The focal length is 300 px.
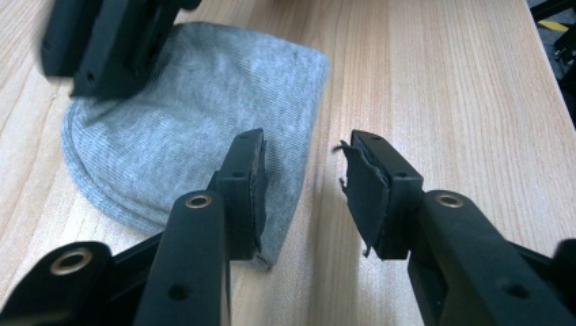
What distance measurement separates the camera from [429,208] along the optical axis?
6.2 cm

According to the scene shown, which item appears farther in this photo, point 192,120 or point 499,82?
point 499,82

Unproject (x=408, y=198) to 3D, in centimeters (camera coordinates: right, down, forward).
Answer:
(2.7, 0.8, 6.7)

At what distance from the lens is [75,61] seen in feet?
0.327

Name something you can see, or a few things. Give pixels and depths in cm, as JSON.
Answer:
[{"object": "grey knit cloth", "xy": [196, 116], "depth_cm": 10.0}]

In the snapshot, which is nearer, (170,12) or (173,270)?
(173,270)

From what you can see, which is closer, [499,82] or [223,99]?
[223,99]

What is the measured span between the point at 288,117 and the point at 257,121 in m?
0.011

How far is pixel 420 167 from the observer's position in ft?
0.397

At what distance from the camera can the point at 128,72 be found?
0.328 feet

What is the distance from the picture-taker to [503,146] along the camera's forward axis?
0.127m

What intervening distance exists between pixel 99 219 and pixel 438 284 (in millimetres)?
110

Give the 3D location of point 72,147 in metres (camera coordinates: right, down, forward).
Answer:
(-0.068, -0.005, 0.093)

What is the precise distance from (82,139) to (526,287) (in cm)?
11.0

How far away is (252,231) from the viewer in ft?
0.222

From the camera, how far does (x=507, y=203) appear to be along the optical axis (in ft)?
0.377

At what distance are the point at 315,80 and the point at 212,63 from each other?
39 millimetres

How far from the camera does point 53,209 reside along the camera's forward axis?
0.355 ft
